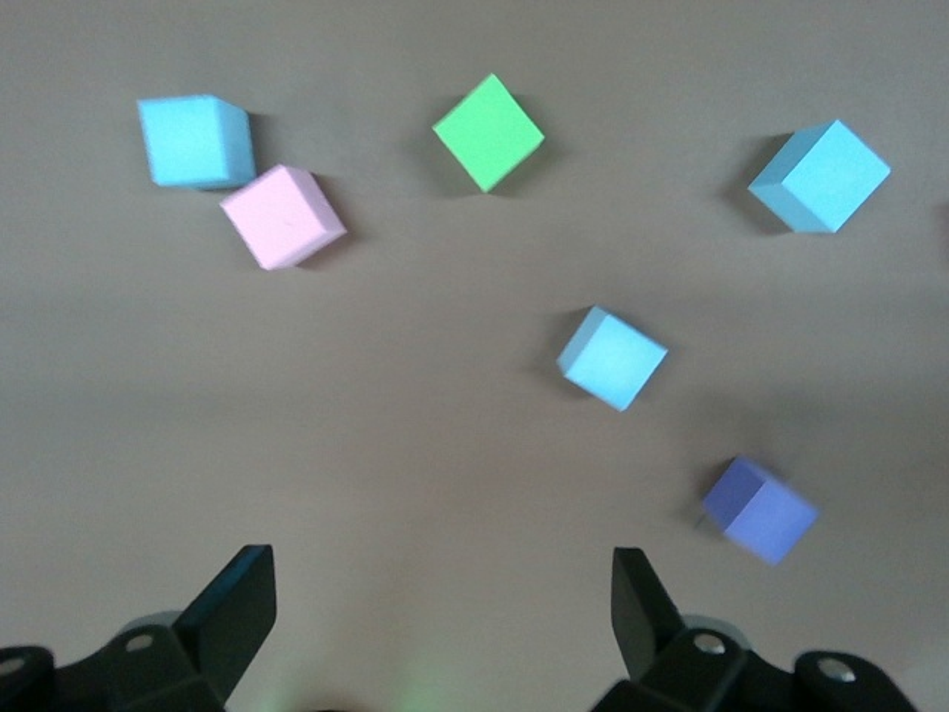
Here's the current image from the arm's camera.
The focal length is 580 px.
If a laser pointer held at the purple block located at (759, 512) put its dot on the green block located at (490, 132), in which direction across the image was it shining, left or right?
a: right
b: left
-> b: left
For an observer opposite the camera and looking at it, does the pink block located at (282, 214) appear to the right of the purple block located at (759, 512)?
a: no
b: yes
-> b: yes
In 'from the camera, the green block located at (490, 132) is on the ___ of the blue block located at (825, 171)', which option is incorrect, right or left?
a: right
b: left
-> a: right
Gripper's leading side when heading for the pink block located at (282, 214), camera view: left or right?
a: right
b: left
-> b: left
